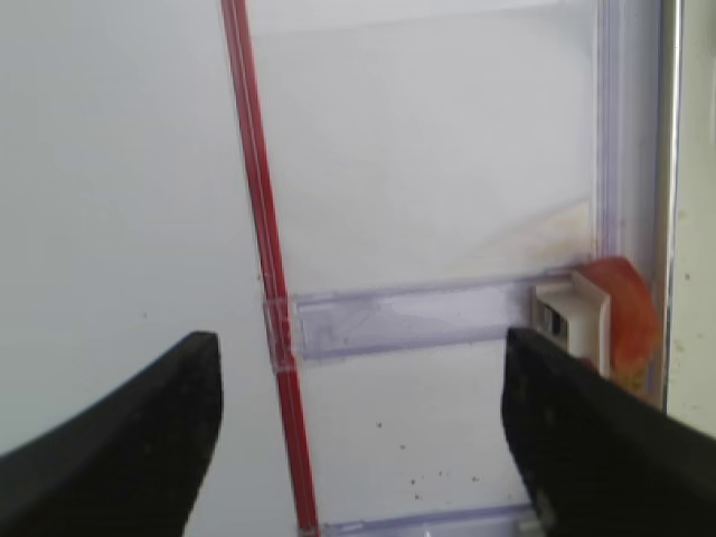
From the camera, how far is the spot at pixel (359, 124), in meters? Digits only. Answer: 0.255
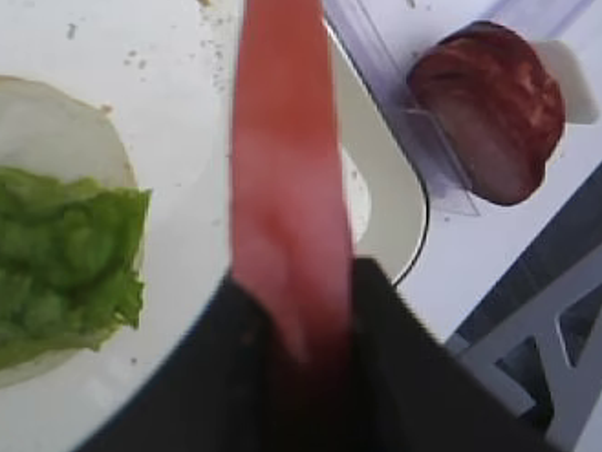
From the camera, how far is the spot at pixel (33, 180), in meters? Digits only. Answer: 0.263
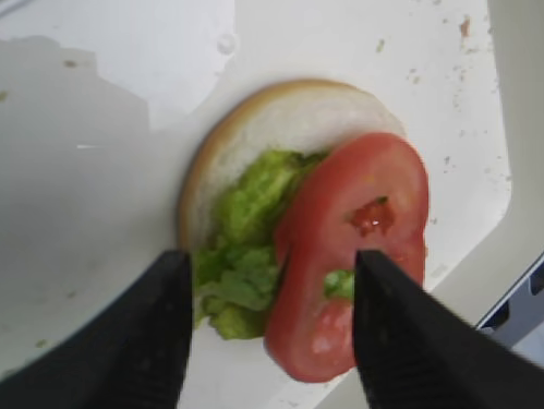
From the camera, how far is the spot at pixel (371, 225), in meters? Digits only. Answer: 0.169
